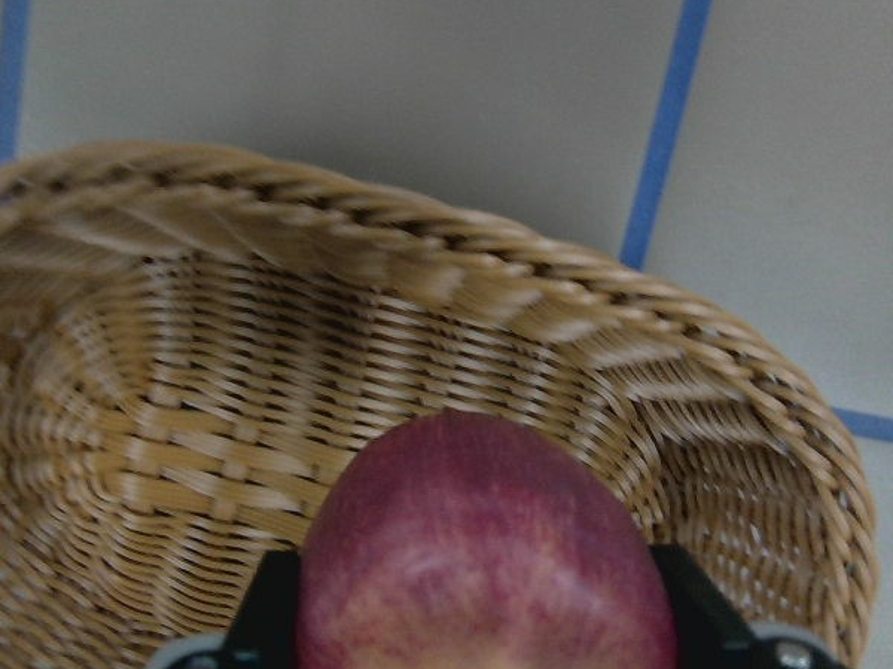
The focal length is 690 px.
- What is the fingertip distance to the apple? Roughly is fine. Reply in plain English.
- 37 mm, roughly.
